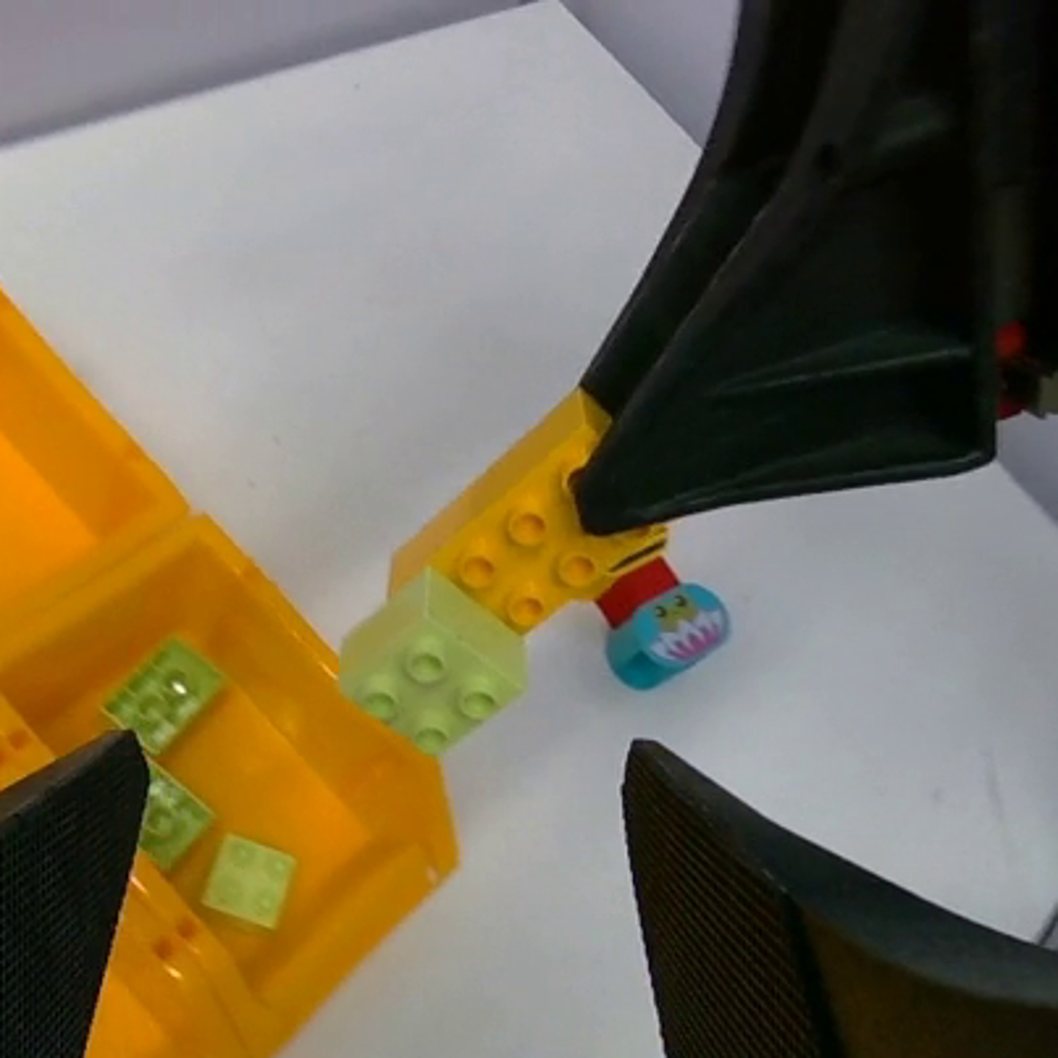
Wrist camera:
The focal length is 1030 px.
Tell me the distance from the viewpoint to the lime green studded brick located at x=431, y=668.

Roughly 22.8 cm from the viewpoint.

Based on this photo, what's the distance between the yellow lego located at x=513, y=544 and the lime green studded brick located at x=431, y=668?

Looks like 3.3 cm.

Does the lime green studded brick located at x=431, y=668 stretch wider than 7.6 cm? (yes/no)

No.

